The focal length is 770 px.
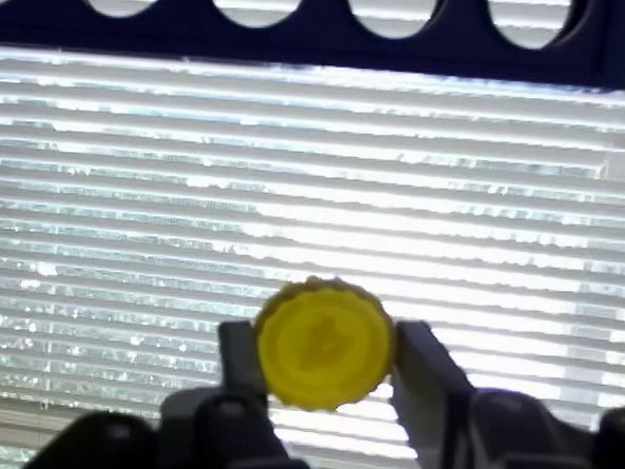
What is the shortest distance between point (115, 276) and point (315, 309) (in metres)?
0.652

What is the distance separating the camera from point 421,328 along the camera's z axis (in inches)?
6.43

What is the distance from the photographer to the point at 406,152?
761 mm

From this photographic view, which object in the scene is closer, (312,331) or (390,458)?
(312,331)

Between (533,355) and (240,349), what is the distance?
68.7 centimetres

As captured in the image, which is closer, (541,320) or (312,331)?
(312,331)

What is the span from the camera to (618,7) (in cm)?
20.6

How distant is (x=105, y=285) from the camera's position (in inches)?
30.88

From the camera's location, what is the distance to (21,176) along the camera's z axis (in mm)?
767

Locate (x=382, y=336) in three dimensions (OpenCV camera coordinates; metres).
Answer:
(0.014, 0.022, 0.166)

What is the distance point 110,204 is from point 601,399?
1.702 ft

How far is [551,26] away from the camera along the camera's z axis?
2.413 ft

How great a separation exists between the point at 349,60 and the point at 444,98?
568 millimetres

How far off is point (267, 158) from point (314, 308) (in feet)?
1.991

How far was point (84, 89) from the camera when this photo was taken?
29.63 inches

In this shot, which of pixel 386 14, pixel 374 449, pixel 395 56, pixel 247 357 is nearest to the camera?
pixel 247 357

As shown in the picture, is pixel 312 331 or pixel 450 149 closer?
pixel 312 331

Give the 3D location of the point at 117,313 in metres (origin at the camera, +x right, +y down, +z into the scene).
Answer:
(-0.204, 0.083, 0.790)

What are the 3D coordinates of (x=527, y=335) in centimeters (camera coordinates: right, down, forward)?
(20.4, 9.9, 78.8)

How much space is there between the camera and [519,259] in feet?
2.545

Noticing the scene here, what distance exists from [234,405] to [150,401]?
71.6cm

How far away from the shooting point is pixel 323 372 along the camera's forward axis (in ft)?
0.538

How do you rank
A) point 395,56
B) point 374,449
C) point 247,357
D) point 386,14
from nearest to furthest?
point 247,357, point 395,56, point 386,14, point 374,449
